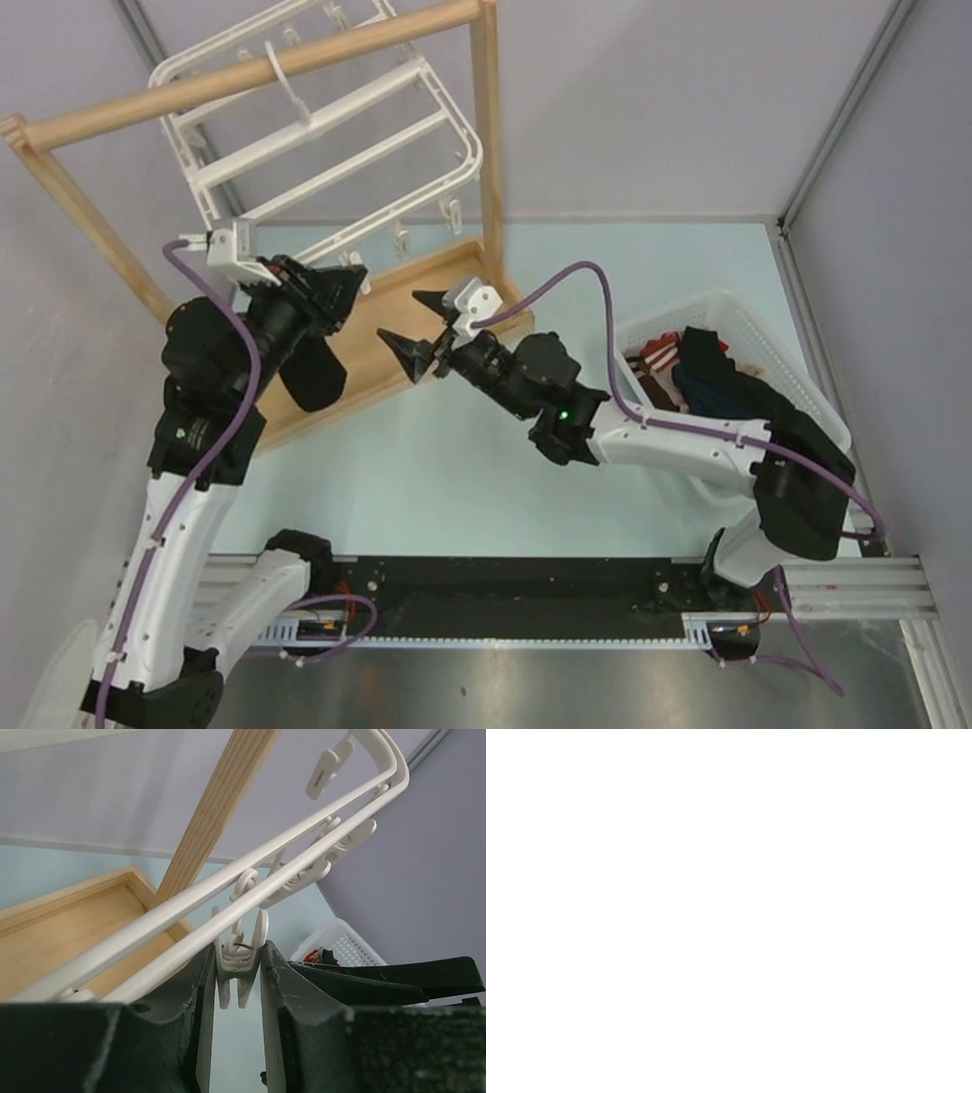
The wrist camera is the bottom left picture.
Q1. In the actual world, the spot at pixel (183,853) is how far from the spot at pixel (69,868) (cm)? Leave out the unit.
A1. 26.4

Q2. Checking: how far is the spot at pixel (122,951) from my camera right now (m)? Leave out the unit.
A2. 0.093

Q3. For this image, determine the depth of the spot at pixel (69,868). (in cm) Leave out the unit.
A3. 62.5

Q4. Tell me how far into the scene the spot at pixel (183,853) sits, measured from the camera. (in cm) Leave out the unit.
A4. 52.1

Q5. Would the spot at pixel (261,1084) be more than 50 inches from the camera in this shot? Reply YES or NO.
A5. NO

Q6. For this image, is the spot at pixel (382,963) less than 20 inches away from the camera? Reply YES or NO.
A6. NO

